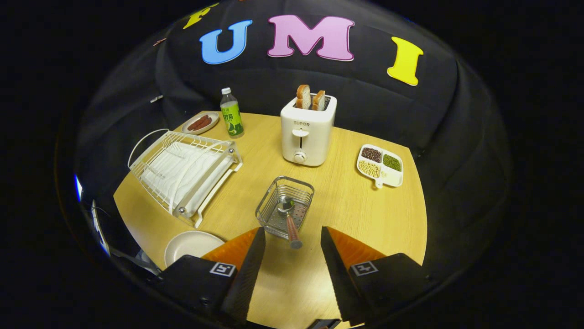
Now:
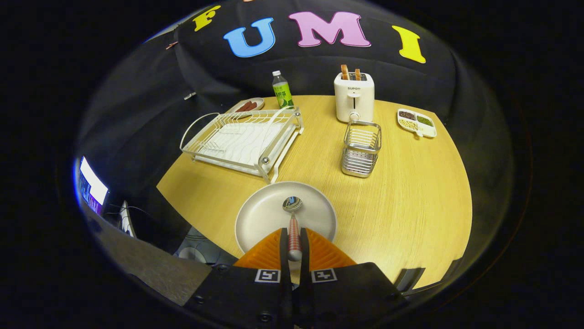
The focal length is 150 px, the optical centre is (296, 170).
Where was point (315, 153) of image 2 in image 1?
[241, 200]
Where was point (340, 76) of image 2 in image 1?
[293, 103]
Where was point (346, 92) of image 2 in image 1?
[292, 128]
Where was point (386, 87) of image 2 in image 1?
[357, 113]
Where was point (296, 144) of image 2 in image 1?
[228, 183]
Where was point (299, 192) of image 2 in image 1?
[215, 244]
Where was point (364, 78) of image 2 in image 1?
[325, 106]
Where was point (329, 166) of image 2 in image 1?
[254, 218]
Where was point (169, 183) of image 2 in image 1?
[122, 197]
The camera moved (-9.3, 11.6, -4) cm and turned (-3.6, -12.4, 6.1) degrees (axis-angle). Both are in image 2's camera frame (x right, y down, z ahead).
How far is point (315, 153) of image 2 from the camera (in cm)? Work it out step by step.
In image 1: (241, 200)
Lens distortion: too large to triangulate
Estimated depth ≈ 38.5 cm
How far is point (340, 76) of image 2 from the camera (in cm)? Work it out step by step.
In image 1: (293, 103)
Lens distortion: too large to triangulate
Estimated depth ≈ 39.5 cm
